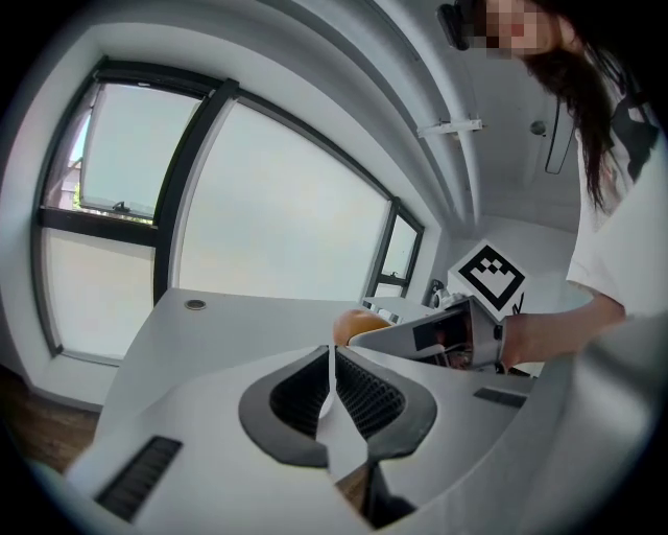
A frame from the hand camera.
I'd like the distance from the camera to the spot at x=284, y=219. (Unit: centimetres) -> 87.2
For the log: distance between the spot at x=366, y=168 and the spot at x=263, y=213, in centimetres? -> 80.3
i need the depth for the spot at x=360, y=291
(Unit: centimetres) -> 147.2
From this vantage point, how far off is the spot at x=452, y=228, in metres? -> 1.955
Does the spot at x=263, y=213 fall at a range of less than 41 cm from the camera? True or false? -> false
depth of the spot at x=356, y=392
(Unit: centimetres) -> 7.9
